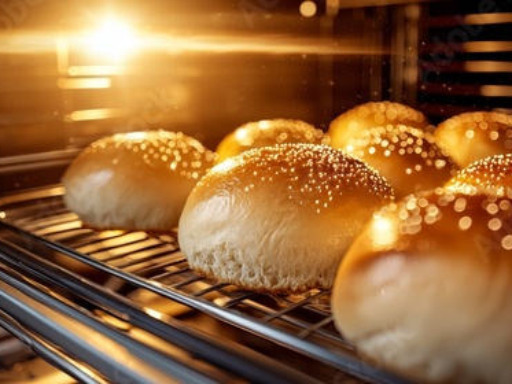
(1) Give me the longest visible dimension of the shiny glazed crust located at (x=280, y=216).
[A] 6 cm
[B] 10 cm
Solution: B
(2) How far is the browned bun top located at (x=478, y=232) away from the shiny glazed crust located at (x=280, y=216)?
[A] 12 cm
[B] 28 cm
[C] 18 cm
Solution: A
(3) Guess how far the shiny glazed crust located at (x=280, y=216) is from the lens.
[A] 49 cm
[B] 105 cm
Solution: A
